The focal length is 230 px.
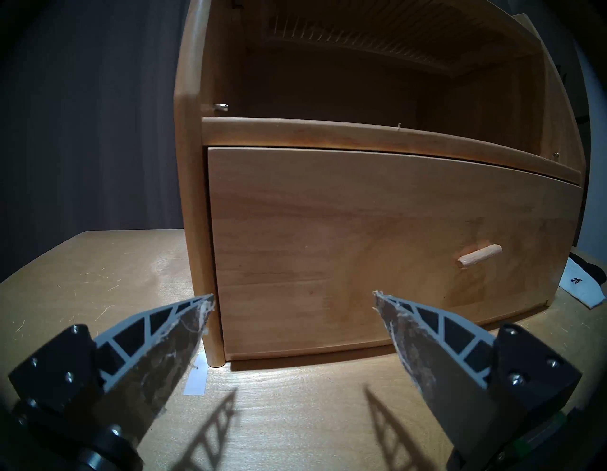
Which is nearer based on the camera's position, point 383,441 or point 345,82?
point 383,441

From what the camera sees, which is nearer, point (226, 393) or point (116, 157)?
point (226, 393)

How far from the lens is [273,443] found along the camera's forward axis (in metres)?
0.11

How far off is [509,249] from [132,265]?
0.45 metres

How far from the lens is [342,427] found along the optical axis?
124mm

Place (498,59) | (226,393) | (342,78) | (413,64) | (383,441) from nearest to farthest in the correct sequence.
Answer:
(383,441)
(226,393)
(498,59)
(413,64)
(342,78)

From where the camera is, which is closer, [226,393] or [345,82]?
[226,393]

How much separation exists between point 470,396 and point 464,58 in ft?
1.44

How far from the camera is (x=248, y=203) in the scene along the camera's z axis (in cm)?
12.5

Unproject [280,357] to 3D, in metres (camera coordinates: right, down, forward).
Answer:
(-0.016, 0.098, 0.177)

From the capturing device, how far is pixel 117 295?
24.1 cm

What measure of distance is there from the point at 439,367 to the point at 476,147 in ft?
0.49

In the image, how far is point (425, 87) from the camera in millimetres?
433

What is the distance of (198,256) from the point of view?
0.445 feet

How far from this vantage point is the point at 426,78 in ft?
1.30

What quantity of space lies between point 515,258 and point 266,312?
0.21 metres

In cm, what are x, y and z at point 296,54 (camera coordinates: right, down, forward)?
(-0.5, -28.4, 33.5)

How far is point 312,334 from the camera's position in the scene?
16.4cm

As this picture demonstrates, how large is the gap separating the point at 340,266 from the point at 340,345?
71 mm

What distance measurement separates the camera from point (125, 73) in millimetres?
741

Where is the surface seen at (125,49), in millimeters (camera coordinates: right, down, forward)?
(-697, -740, 708)

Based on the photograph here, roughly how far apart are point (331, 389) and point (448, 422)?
0.357ft

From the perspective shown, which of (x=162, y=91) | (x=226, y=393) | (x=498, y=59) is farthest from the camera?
(x=162, y=91)
